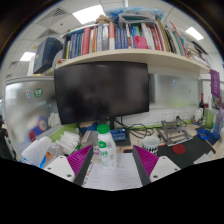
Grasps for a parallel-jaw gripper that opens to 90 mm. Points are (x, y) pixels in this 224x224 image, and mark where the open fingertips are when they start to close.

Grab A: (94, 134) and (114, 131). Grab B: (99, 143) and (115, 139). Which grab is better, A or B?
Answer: A

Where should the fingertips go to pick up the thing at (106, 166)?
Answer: [[95, 135], [113, 133]]

